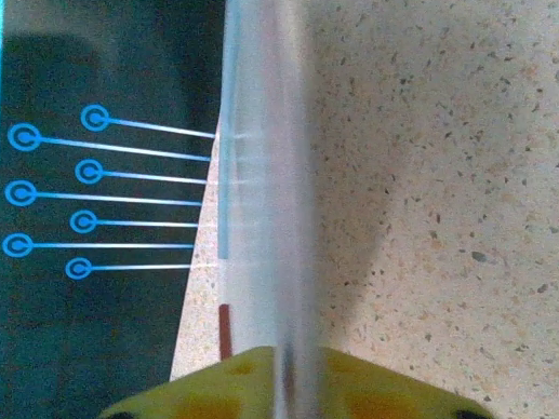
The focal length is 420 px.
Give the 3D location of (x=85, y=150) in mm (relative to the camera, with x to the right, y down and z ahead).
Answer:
(-129, -39, 283)

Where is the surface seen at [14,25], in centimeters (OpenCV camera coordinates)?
(-15.1, -10.5, 24.1)

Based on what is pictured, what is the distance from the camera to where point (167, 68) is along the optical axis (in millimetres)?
291

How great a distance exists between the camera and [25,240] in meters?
0.284

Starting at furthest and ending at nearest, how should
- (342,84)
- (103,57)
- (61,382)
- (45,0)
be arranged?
1. (61,382)
2. (103,57)
3. (45,0)
4. (342,84)

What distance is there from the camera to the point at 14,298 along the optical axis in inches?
11.54

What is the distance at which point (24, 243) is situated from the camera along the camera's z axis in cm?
28.4

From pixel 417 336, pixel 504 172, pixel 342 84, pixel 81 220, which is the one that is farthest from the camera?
pixel 81 220

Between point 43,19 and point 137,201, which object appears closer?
point 43,19

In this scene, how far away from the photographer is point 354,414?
0.067 m

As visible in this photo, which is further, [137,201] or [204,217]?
[204,217]

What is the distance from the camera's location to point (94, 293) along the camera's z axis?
32.1 cm

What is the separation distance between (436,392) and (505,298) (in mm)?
83

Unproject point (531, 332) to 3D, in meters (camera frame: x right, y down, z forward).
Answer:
(0.079, 0.038, 0.129)

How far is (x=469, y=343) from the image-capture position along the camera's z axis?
146 millimetres

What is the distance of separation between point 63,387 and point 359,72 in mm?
323

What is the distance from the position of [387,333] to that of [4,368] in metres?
0.285

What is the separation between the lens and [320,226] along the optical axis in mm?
216

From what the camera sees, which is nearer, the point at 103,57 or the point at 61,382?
the point at 103,57

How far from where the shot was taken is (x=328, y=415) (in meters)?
0.064

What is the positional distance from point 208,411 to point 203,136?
0.885 ft

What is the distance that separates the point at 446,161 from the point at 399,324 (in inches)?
2.68

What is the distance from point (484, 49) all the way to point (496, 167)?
43 millimetres
